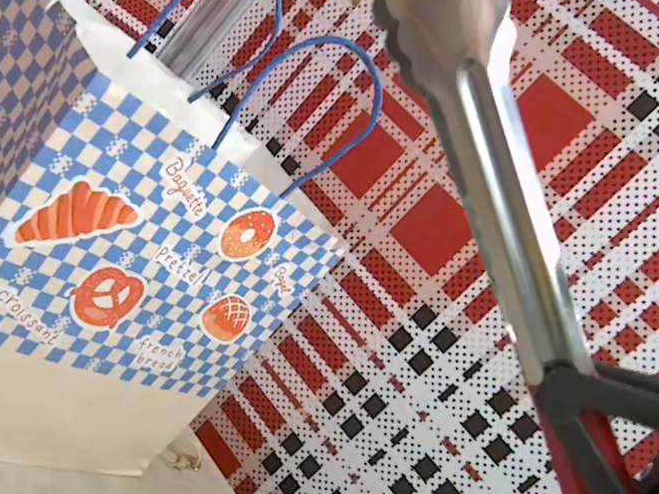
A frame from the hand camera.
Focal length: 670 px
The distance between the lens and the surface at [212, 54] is 845 mm.
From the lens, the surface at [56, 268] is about 394 mm away.
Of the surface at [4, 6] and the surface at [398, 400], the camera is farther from the surface at [398, 400].
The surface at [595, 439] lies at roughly 267 mm from the camera.
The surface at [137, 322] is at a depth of 466 mm.
